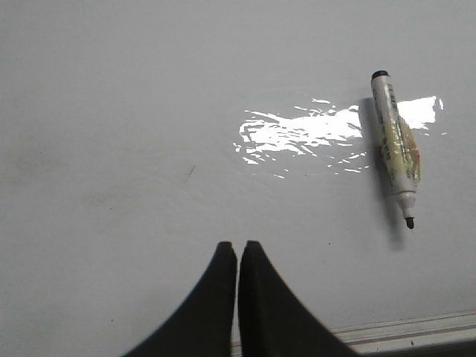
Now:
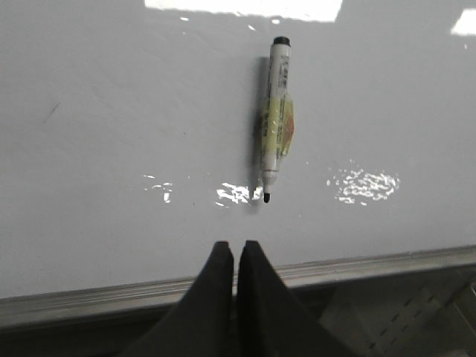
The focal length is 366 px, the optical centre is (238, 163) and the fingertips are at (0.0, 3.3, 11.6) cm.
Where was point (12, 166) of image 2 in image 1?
[162, 221]
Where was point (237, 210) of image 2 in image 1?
[379, 247]
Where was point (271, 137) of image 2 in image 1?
[395, 157]
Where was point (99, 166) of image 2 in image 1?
[232, 214]
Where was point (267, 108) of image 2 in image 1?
[383, 133]
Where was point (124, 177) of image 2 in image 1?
[256, 222]
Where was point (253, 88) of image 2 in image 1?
[365, 126]
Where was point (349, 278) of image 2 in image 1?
out of view
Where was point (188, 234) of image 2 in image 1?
[330, 276]
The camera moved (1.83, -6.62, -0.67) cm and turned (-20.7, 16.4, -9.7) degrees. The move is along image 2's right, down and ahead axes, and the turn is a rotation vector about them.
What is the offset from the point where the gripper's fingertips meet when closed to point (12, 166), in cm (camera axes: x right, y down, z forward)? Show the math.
Same point in image 1: (162, 221)
Lens distortion: small
With the camera's turn undone = (162, 221) rotated by (20.7, -16.4, 9.7) degrees = (41, 60)
Shift in y = 60 - 166 = -106 px
Pixels from centre = 60 - 163 = -103 px
Depth = (focal length * move down - pixels from centre * move ahead) / shift = (366 * (-6.62) - (-103) * (-0.67)) / (-106) = (-2422.92 - 69.01) / (-106) = -2491.93 / (-106) = 23.5 cm
Right of the camera = (x - centre x) * depth / focal length = (12 - 238) * 23.5 / 366 = -14.5 cm
Down from the camera = (y - centre y) * depth / focal length = (166 - 163) * 23.5 / 366 = 0.2 cm
From the fingertips = (right, down, depth) - fingertips = (-14.5, 0.2, 23.5) - (0.0, 3.3, 11.6) = (-14.5, -3.1, 11.9) cm
Between the fingers? no
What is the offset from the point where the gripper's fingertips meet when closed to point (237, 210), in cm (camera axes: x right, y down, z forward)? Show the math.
Same point in image 1: (379, 247)
Lens distortion: small
With the camera's turn undone = (379, 247) rotated by (20.7, -16.4, 9.7) degrees = (262, 124)
Shift in y = 124 - 210 = -86 px
Pixels from centre = 124 - 163 = -39 px
Depth = (focal length * move down - pixels from centre * move ahead) / shift = (366 * (-6.62) - (-39) * (-0.67)) / (-86) = (-2422.92 - 26.13) / (-86) = -2449.05 / (-86) = 28.5 cm
Right of the camera = (x - centre x) * depth / focal length = (237 - 238) * 28.5 / 366 = -0.1 cm
Down from the camera = (y - centre y) * depth / focal length = (210 - 163) * 28.5 / 366 = 3.7 cm
From the fingertips = (right, down, depth) - fingertips = (-0.1, 3.7, 28.5) - (0.0, 3.3, 11.6) = (-0.1, 0.4, 16.9) cm
Between the fingers? no
